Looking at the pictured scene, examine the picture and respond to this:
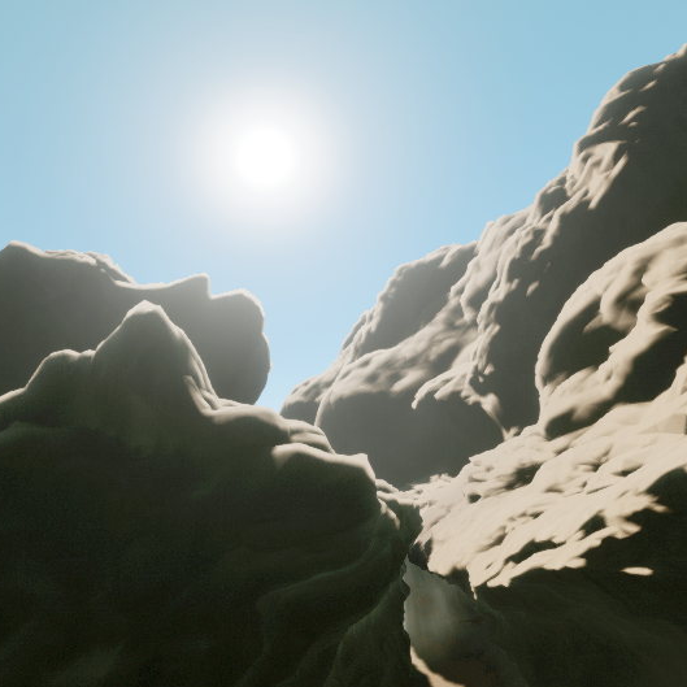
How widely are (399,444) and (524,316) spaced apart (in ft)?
95.0

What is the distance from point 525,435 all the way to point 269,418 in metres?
27.6

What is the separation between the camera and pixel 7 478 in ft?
24.7

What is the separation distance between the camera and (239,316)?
4455 cm

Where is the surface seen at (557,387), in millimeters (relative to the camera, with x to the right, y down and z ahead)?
(14781, 3059, 28164)

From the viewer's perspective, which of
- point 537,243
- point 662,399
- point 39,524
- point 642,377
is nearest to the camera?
point 39,524

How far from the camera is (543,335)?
46.8 m

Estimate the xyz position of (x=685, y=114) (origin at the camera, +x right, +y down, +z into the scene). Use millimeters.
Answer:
(34273, -22905, 40538)

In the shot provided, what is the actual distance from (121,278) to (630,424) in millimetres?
46099

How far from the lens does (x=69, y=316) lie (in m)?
38.1

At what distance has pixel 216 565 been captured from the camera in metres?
7.28

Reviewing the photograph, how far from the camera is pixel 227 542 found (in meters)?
7.15

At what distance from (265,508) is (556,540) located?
11.4m

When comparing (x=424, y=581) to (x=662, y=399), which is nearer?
(x=662, y=399)

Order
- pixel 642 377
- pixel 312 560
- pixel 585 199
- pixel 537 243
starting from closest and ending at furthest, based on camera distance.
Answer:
1. pixel 312 560
2. pixel 642 377
3. pixel 585 199
4. pixel 537 243

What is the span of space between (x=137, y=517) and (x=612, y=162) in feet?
163

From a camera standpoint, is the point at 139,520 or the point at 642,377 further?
the point at 642,377

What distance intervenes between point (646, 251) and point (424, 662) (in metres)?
36.8

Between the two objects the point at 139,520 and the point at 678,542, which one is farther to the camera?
the point at 678,542

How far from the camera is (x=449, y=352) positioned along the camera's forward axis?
71608mm

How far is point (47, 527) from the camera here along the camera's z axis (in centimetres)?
705

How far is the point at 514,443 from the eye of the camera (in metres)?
31.0

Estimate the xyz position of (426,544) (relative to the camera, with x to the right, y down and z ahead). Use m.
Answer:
(5.79, 13.99, 28.70)
